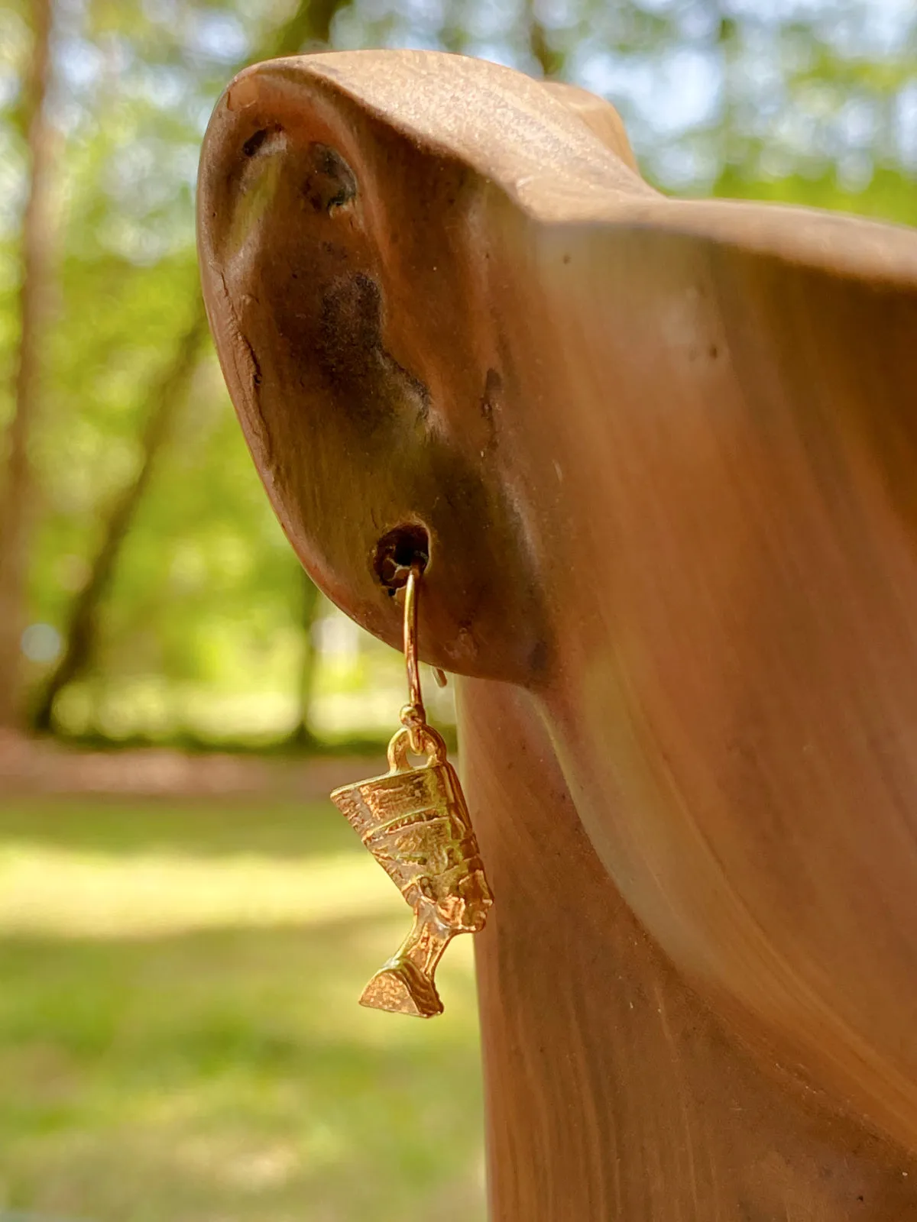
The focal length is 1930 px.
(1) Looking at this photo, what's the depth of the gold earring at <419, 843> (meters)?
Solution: roughly 0.148 meters
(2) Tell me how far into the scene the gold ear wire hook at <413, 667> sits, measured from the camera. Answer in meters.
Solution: roughly 0.141 meters
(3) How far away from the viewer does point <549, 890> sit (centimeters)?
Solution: roughly 15.2 centimeters
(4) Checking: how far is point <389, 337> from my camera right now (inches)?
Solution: roughly 5.4 inches
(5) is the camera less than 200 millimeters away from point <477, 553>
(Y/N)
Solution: Y
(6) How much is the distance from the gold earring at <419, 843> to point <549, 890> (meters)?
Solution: roughly 0.012 meters
